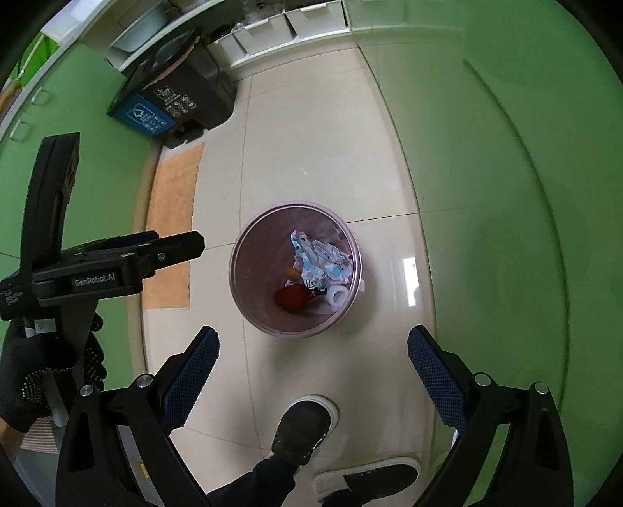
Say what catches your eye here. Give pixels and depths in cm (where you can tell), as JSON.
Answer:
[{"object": "orange mat", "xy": [171, 230]}, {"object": "blue label", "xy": [145, 115], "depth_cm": 57.9}]

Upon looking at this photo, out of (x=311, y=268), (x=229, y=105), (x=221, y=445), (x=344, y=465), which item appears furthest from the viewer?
(x=229, y=105)

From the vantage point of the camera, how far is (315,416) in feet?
1.529

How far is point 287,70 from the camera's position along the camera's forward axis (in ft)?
2.334

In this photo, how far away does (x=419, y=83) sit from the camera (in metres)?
0.230

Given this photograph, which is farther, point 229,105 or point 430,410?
point 229,105

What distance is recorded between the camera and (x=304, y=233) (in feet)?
1.529

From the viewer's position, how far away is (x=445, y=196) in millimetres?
275

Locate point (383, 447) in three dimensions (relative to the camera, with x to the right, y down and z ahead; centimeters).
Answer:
(17.0, 44.3, 44.3)

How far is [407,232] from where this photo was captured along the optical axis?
0.513 m

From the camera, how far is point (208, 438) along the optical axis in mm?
569

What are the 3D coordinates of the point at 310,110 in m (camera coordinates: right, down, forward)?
(-0.011, -0.488, 0.642)

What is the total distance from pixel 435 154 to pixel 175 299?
774 millimetres

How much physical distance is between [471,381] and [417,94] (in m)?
0.361

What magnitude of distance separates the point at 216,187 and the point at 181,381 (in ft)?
2.398

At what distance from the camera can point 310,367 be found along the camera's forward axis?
0.525 meters

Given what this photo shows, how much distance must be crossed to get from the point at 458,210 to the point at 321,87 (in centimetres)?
69.6

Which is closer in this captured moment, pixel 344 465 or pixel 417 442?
pixel 417 442
